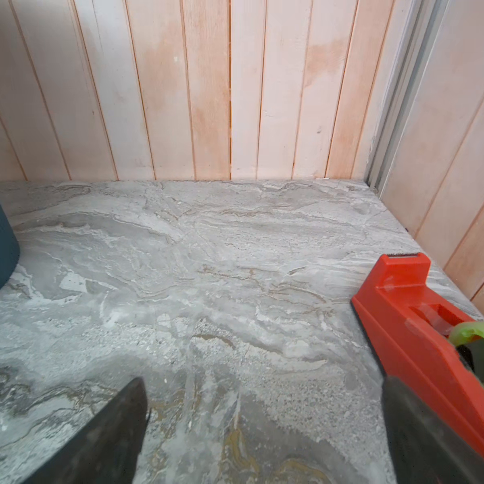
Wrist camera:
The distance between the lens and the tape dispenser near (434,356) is 17.4 centimeters.
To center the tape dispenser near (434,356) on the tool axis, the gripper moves 11.2 centimeters to the right and 5.5 centimeters down.
